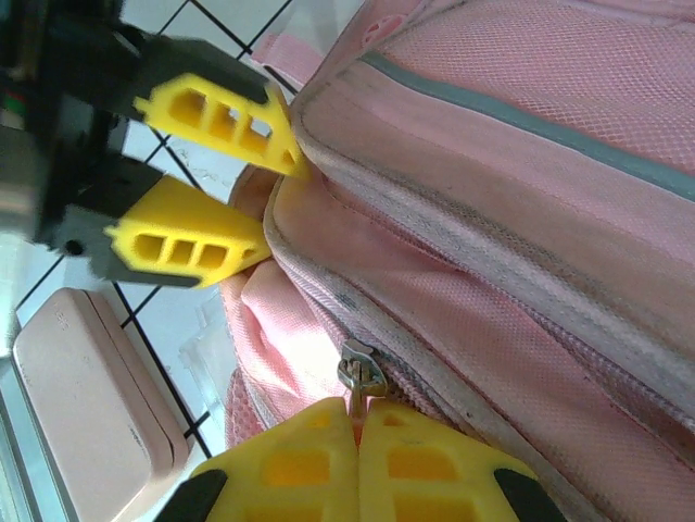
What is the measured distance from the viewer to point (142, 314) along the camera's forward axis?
31.2 centimetres

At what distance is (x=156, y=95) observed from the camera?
0.417ft

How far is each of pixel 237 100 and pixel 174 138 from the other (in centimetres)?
23.5

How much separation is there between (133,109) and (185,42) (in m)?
0.027

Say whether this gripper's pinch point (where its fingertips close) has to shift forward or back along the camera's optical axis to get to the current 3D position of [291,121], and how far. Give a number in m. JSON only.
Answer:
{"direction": "forward", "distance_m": 0.057}

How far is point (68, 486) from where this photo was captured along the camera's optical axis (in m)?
0.265

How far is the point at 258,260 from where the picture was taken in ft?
0.557

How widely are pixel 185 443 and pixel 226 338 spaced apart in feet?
0.228

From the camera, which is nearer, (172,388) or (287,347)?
(287,347)

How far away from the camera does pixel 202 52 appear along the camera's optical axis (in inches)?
5.25

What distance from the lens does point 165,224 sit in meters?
0.150

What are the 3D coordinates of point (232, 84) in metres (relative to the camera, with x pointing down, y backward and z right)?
(-0.057, -0.134, -0.036)

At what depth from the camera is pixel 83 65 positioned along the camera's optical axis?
119 millimetres

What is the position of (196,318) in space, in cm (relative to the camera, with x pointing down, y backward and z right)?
(3.6, -29.2, -10.3)

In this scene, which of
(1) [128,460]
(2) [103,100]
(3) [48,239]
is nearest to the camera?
(2) [103,100]

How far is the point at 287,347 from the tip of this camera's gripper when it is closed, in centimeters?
5.7

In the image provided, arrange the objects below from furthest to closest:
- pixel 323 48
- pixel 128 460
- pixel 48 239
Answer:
pixel 323 48 → pixel 128 460 → pixel 48 239

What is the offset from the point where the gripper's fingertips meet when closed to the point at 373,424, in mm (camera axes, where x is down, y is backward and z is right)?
(-6, 15, 3)

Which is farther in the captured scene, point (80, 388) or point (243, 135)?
point (80, 388)

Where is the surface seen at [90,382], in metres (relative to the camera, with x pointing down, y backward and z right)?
(0.077, -0.281, -0.169)

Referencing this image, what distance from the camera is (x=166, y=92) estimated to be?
0.128 m

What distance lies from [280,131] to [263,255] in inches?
1.91

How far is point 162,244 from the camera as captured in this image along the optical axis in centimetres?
15.6

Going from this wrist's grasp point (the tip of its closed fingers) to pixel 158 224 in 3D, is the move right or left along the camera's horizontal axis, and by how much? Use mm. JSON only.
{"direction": "left", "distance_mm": 68}

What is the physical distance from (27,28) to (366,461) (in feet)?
0.453

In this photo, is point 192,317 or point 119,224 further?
point 192,317
